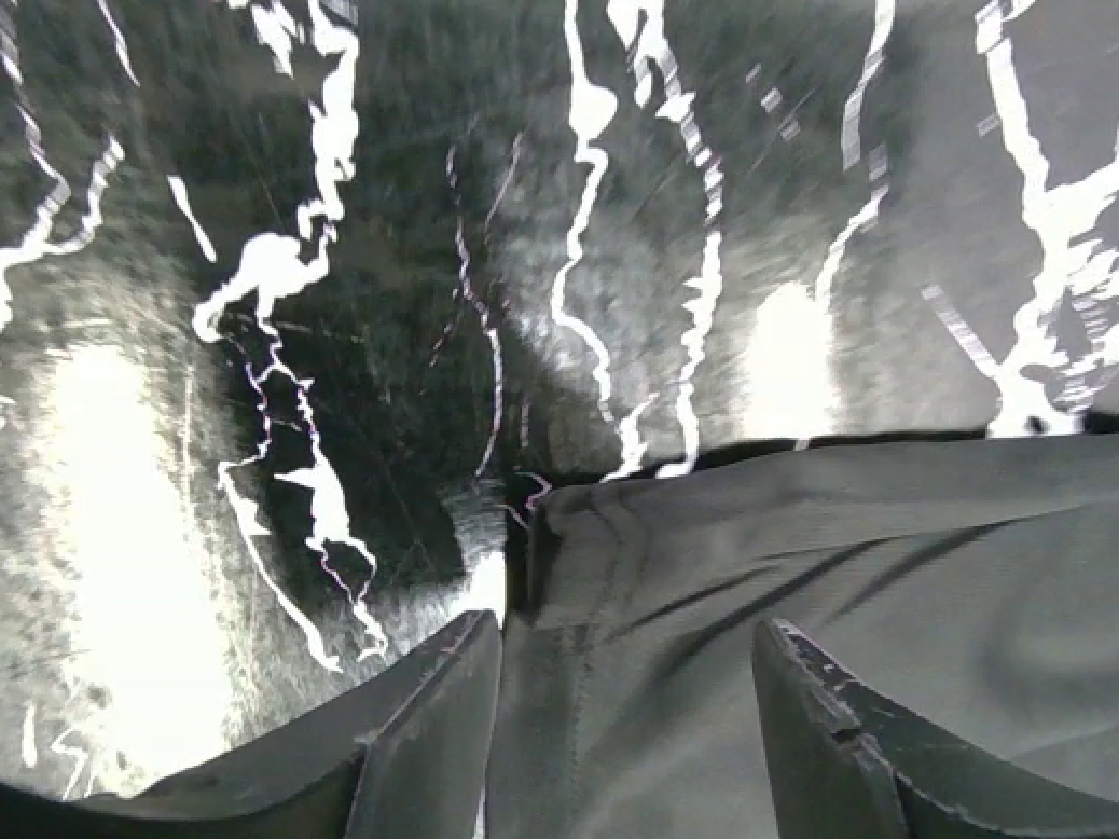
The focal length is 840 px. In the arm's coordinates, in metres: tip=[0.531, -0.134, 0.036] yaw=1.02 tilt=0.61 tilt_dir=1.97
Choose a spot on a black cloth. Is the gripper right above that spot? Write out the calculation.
Black cloth: at (1096, 604)
Where the gripper would land: (583, 581)
Offset right in the image ≈ 0.148 m
Offset up in the image ≈ -0.031 m
Image right, in the arm's axes = (cos(yaw), sin(yaw)) = (cos(1.02), sin(1.02)) = (0.523, 0.852)
Image up, in the arm's axes = (-sin(yaw), cos(yaw)) = (-0.852, 0.523)
Move = offset right * image right + offset up * image up = 0.148 * (0.523, 0.852) + (-0.031) * (-0.852, 0.523) = (0.104, 0.110) m
Target = tip + move = (0.531, -0.134) + (0.104, 0.110) = (0.635, -0.024) m
Length of the move = sqrt(0.104^2 + 0.110^2) = 0.151 m
Lined up (within 0.02 m)? 0.151 >= 0.02, so no
